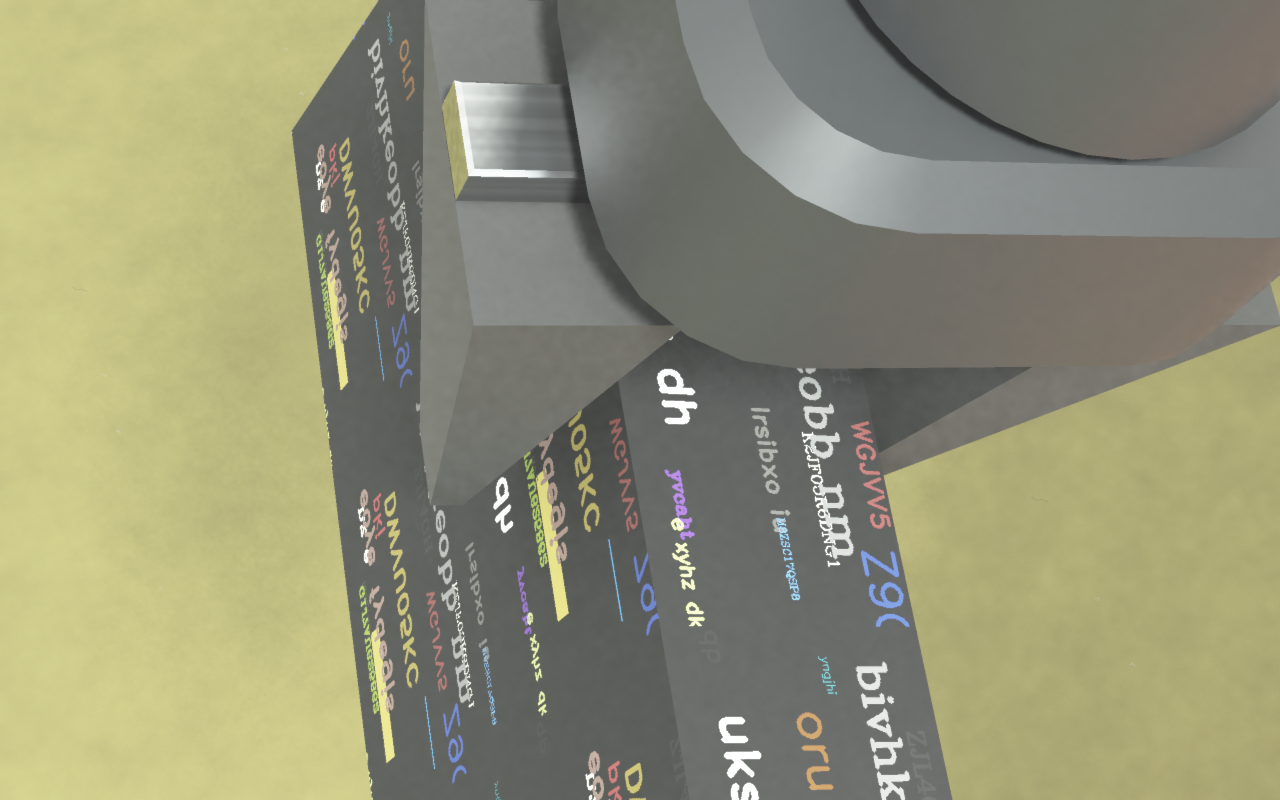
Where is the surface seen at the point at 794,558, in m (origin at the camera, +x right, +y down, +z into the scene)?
(0.019, 0.020, 0.308)

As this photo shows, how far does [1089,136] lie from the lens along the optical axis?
0.706ft

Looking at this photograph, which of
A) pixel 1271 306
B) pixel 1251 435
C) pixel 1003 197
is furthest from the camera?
pixel 1251 435

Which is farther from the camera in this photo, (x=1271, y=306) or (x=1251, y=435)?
(x=1251, y=435)

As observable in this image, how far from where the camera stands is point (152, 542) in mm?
1646

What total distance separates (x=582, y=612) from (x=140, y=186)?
159.7 centimetres

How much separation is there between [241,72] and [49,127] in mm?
152

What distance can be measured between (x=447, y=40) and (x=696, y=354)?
71mm

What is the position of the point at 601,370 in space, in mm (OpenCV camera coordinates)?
(-4, -3, 266)

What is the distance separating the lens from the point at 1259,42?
20.3 cm

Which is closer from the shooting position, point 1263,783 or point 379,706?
point 379,706

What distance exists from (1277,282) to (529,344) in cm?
160.9

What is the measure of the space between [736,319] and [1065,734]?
1356 millimetres

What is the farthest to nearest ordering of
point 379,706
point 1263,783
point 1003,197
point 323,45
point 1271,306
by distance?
point 323,45
point 1263,783
point 379,706
point 1271,306
point 1003,197

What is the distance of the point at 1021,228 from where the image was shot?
0.726 feet

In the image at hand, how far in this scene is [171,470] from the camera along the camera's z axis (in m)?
1.69

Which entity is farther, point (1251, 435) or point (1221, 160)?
point (1251, 435)

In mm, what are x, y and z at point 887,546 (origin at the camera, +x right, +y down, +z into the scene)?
(31, 19, 316)

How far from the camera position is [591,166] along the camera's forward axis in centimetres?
24.1

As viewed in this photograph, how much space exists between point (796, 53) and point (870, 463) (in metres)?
0.11

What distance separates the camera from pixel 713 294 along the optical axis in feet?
0.76

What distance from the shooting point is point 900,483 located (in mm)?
1675

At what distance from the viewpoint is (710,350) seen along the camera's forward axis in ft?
1.04
